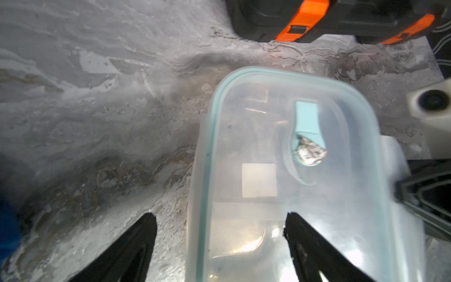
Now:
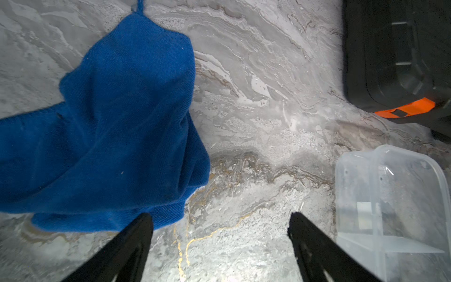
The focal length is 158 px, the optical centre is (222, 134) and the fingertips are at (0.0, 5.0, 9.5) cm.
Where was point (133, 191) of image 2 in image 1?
out of view
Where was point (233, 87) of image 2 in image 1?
[48, 81]
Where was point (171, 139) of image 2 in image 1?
out of view
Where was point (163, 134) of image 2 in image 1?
out of view
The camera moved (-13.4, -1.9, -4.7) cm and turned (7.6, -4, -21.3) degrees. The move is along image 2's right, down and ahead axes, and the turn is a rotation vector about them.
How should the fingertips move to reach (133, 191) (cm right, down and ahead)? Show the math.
Same point in image 1: out of view, so can't triangulate
Depth by eye ≈ 13.8 cm
Right of the camera ≈ -7.8 cm
Down from the camera ≈ 4.7 cm
From the fingertips = (right, down, depth) − fingertips = (-7.8, 4.7, 13.8) − (0.0, 5.0, 9.5) = (-7.8, -0.3, 4.3) cm
Between the fingers? no
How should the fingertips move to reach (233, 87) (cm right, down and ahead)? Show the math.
Same point in image 1: (48, 81)
Lens distortion: small
Without the rotation = (48, 81) rotated by (-7.6, 4, 21.3) degrees = (102, 55)
Parallax in x = 102 − 233 = -131 px
Pixels from centre = 102 − 222 = -120 px
Depth = (focal length × move right − pixels from centre × move ahead) / parallax = (158 × (-13.4) − (-120) × (-4.7)) / (-131) = (-2117.2 − 564) / (-131) = -2681.2 / (-131) = 20.5 cm
Right of the camera ≈ 1.4 cm
Down from the camera ≈ -5.6 cm
From the fingertips = (right, down, depth) − fingertips = (1.4, -5.6, 20.5) − (0.0, 5.0, 9.5) = (1.4, -10.6, 11.0) cm
Between the fingers? no
